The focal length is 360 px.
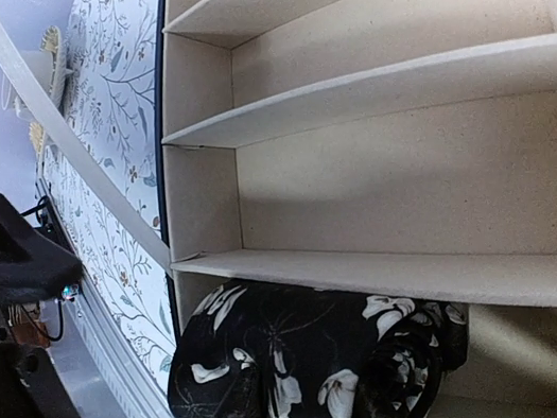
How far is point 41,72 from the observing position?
40.6cm

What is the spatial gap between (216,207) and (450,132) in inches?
4.59

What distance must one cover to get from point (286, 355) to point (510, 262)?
0.246ft

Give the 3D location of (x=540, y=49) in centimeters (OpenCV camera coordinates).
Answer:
(5.8, -3.5, 6.1)

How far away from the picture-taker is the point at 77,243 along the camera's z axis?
0.42 m

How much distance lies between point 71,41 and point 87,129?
193 millimetres

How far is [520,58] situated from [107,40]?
0.39 metres

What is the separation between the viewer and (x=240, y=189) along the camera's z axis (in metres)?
0.20

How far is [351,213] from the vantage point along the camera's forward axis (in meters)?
0.15

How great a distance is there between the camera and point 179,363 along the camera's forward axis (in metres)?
0.10

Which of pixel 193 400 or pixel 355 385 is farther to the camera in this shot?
pixel 193 400

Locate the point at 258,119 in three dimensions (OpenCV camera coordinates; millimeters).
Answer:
(-8, -34, 134)

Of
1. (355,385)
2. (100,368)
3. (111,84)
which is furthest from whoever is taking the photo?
(100,368)

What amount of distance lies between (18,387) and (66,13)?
0.63 metres

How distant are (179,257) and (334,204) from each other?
7.6cm

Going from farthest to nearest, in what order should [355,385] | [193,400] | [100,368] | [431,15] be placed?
[100,368]
[431,15]
[193,400]
[355,385]

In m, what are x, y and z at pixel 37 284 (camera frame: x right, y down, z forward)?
(-0.055, 0.018, 0.069)

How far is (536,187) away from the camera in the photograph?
0.10 m

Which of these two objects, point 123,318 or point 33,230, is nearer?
point 33,230

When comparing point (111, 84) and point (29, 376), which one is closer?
point (29, 376)

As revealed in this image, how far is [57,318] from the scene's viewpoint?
0.57 m

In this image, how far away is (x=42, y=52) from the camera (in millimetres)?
415

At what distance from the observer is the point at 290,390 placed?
7.8cm
